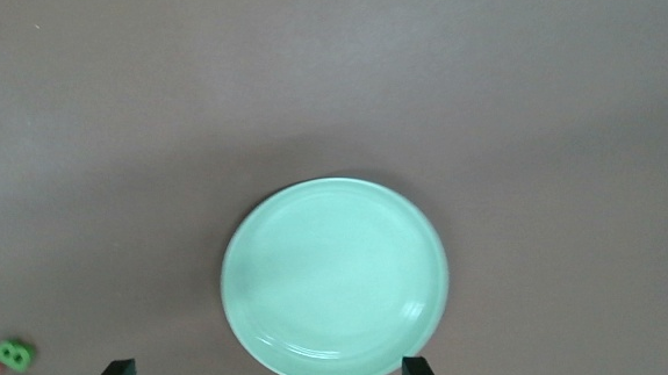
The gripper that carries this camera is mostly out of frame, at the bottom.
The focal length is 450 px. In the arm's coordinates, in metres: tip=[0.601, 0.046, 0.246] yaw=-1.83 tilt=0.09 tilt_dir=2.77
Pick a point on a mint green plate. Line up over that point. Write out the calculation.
Mint green plate: at (336, 271)
Spot straight below the gripper: (286, 213)
Error right in the picture ≈ 0.045 m
Error up in the picture ≈ -0.055 m
Picture right, in the arm's axes = (cos(yaw), sin(yaw)) = (cos(-1.83), sin(-1.83)) = (-0.256, -0.967)
Picture up, in the arm's axes = (-sin(yaw), cos(yaw)) = (0.967, -0.256)
Move = error right * picture right + error up * picture up = 0.045 * (-0.256, -0.967) + (-0.055) * (0.967, -0.256) = (-0.065, -0.029) m
New position = tip + move = (0.601, 0.046) + (-0.065, -0.029) = (0.536, 0.017) m
Distance to move = sqrt((-0.065)^2 + (-0.029)^2) = 0.071 m
Lined up before moving (within 0.02 m)? 0.071 >= 0.02, so no
